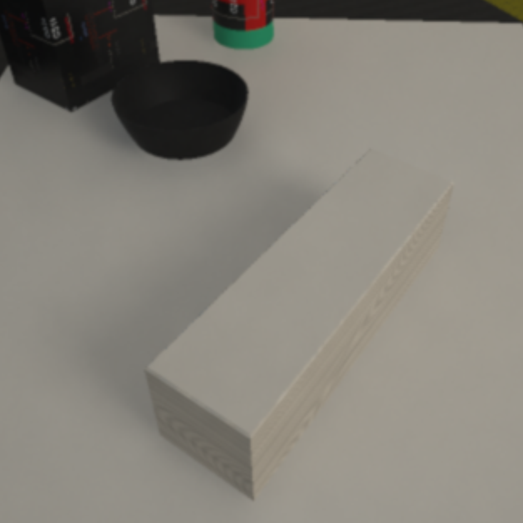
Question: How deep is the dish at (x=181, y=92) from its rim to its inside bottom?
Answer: approx. 23 mm

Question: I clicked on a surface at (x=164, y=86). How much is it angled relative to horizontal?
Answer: approx. 70 degrees

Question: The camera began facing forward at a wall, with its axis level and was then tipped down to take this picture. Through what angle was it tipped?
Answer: approx. 46 degrees

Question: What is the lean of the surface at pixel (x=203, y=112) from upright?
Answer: approx. 90 degrees

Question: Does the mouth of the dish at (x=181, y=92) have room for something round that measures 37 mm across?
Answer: yes

